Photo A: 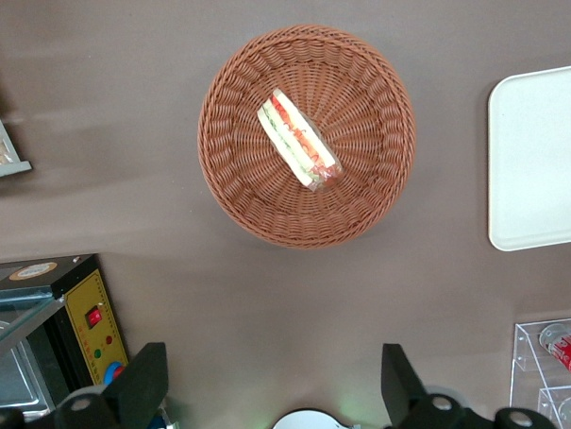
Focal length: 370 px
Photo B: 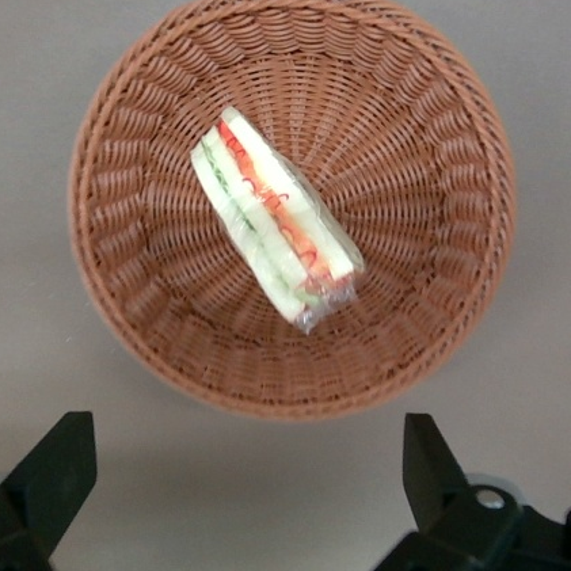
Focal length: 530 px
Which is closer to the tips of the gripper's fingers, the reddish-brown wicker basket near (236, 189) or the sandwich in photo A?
The sandwich.

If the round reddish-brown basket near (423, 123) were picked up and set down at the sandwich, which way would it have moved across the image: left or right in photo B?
Left.

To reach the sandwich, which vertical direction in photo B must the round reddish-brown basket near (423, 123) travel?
Down.

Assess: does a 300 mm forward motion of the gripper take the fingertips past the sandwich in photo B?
Yes.

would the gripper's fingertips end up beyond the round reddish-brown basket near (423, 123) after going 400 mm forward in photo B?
Yes.

